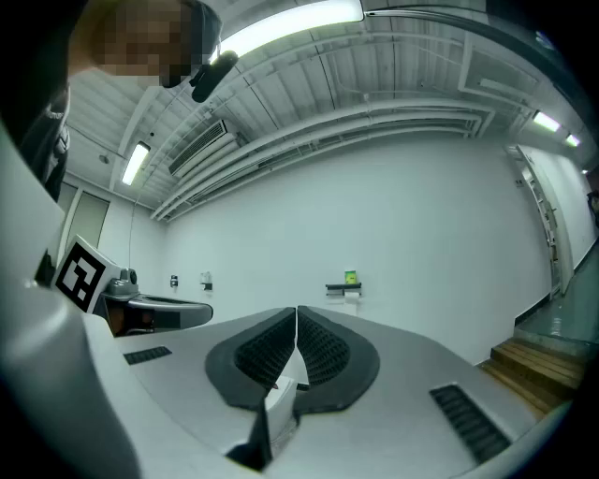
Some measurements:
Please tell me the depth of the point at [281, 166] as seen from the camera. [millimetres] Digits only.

1651

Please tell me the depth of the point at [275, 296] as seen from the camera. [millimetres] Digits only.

1352

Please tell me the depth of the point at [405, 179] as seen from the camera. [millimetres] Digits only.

1144

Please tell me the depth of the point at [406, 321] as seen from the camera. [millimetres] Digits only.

867

